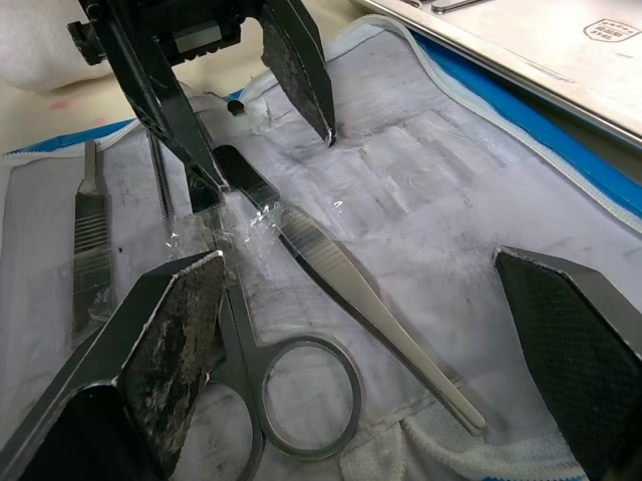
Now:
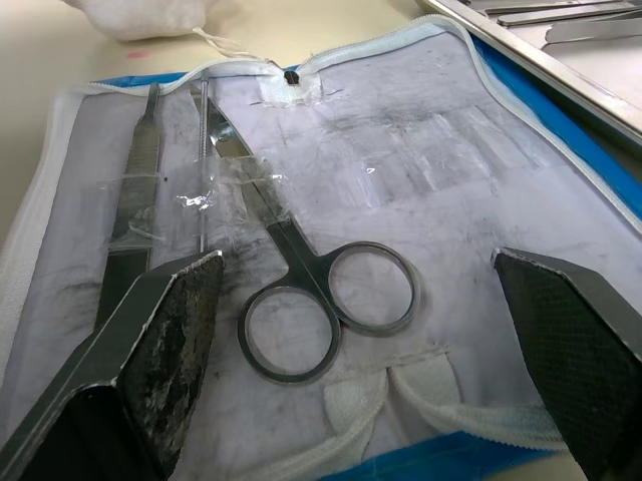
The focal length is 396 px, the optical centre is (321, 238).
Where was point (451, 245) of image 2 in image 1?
[438, 268]
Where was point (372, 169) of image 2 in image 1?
[340, 202]
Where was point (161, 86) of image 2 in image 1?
[96, 142]
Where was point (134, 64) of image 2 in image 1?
[61, 117]
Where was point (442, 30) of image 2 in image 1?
[381, 29]
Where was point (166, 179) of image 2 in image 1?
[121, 250]
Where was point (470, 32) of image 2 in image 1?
[410, 28]
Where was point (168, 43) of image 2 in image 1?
[93, 86]
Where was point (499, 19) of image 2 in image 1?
[433, 5]
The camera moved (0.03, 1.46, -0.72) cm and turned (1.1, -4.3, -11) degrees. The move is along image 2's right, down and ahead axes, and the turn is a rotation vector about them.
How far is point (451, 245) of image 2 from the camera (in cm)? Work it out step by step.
In image 1: (438, 268)
Lens distortion: small
With the camera's turn undone = (438, 268) rotated by (-1.1, 4.3, 11) degrees = (462, 302)
Shift in y = 302 - 245 = 57 px
Pixels from centre = 302 - 238 = 64 px
Depth = (focal length × move down - pixels from centre × move ahead) / shift = (396 × 1.46 - 64 × (-0.72)) / 57 = (578.16 - (-46.08)) / 57 = 624.24 / 57 = 11.0 cm
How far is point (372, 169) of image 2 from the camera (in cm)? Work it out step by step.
In image 1: (340, 202)
Lens distortion: small
With the camera's turn undone = (340, 202) rotated by (-1.1, 4.3, 11) degrees = (376, 217)
Shift in y = 217 - 169 = 48 px
Pixels from centre = 217 - 238 = -21 px
Depth = (focal length × move down - pixels from centre × move ahead) / shift = (396 × 1.46 - (-21) × (-0.72)) / 48 = (578.16 - 15.12) / 48 = 563.04 / 48 = 11.7 cm
